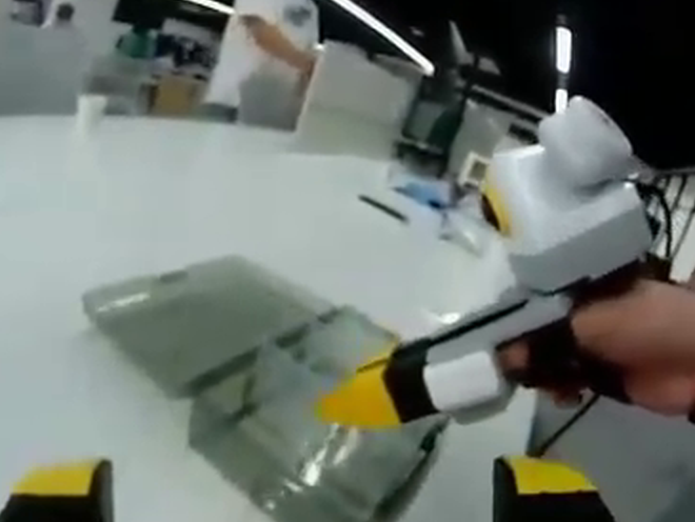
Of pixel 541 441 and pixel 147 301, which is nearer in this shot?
pixel 147 301

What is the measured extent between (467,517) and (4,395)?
0.304 meters

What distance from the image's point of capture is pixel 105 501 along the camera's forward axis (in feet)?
0.249

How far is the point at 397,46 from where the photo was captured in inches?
199.56

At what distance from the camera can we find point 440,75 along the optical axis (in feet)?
7.122

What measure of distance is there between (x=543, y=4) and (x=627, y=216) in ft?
15.614

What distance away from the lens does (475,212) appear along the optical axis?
3.990 feet

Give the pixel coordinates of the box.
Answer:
(309,465)

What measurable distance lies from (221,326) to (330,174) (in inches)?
32.33

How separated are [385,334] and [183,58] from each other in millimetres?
5129

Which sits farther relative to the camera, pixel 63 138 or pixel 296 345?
pixel 63 138

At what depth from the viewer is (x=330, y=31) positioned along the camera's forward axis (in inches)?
187.52

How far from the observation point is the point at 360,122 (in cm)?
145.5

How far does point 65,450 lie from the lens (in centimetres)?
15.9

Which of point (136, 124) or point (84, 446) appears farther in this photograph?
point (136, 124)

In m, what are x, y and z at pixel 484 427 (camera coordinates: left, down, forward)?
(-0.122, 0.140, 0.315)

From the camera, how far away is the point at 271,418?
23.9cm

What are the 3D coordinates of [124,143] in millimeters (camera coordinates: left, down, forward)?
(453, -253, 725)
